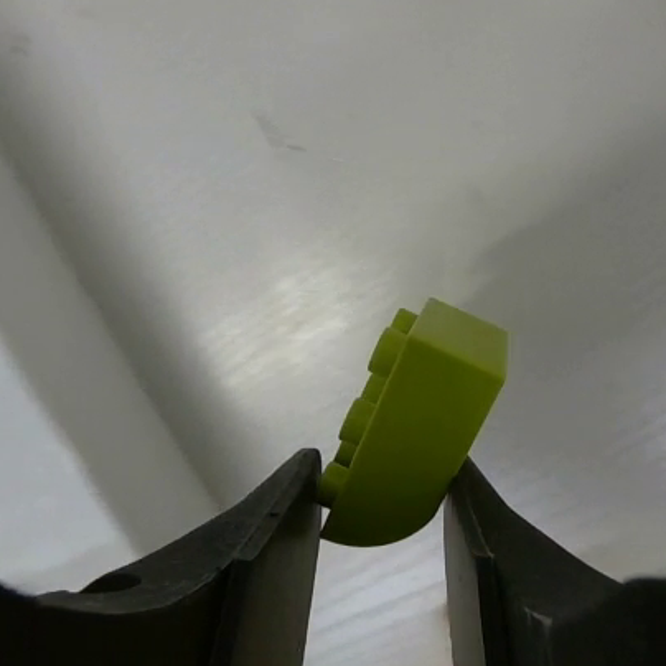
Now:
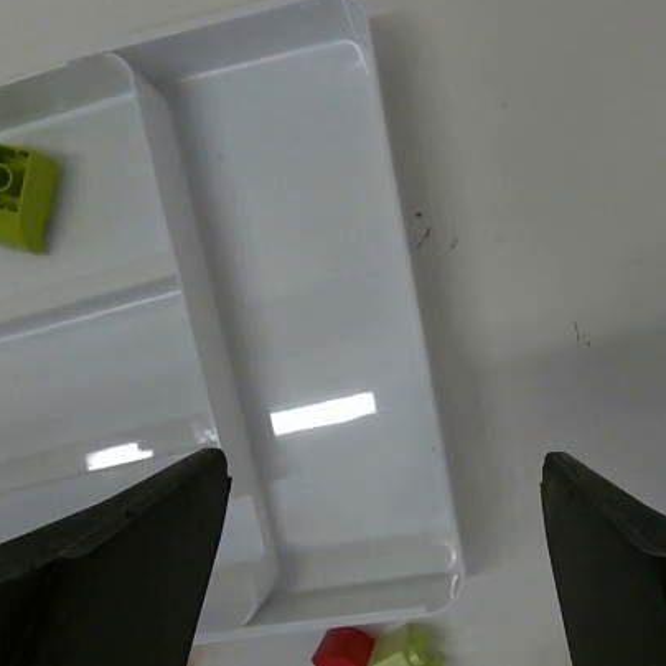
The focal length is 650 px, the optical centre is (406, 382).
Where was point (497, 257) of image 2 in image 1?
[96, 51]
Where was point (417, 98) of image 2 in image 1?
out of view
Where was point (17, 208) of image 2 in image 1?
out of view
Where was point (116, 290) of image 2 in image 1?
out of view
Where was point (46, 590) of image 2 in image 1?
on the gripper
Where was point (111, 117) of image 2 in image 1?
out of view
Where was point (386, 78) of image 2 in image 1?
out of view
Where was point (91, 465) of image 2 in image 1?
out of view
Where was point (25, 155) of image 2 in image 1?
out of view
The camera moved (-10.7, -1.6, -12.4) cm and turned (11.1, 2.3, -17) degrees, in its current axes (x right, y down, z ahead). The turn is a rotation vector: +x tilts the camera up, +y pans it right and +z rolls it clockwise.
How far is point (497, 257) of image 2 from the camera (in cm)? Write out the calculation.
Same point in image 1: (96, 51)
Lens distortion: small
With the camera's turn undone = (96, 51) rotated by (-11.1, -2.3, 17) degrees = (178, 119)
Parallax in x = 178 - 497 = -319 px
Pixels from centre = 178 - 406 = -228 px
Depth = (focal length * move right - pixels from centre * move ahead) / parallax = (650 * (-10.7) - (-228) * (-12.4)) / (-319) = (-6955 - 2827.2) / (-319) = -9782.2 / (-319) = 30.7 cm
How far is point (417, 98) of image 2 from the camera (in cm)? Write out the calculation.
Same point in image 1: out of view, so can't triangulate
Depth by eye ~ 30.7 cm
